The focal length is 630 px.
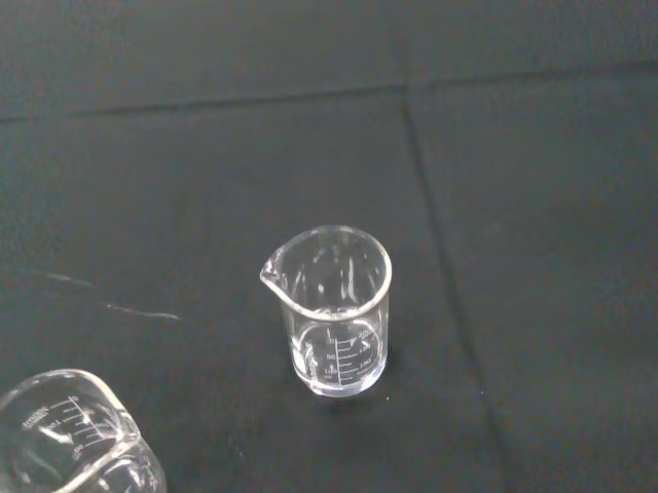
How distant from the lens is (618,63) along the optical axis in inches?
25.07

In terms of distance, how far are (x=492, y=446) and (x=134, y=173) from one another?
1.249 feet

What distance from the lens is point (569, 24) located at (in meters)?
0.689

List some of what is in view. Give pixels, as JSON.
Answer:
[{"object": "spouted beaker", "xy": [336, 311]}]

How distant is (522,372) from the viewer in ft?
1.363

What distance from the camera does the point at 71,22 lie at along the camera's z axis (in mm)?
750

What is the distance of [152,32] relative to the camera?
0.724m

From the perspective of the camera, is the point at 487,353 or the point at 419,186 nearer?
the point at 487,353

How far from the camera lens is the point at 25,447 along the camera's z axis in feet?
1.074

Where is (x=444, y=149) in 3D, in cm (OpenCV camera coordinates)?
(10.1, -8.9, 56.5)

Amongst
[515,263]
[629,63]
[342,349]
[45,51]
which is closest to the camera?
[342,349]

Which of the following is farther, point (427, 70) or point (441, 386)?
point (427, 70)

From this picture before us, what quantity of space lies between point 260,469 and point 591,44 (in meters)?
0.545

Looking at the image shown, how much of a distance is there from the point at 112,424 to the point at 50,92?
0.438 metres

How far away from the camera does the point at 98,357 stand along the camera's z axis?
44.1 cm

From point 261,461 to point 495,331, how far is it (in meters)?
0.180

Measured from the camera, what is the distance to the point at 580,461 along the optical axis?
1.231ft

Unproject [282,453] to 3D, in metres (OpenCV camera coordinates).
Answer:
(-0.030, 0.127, 0.388)
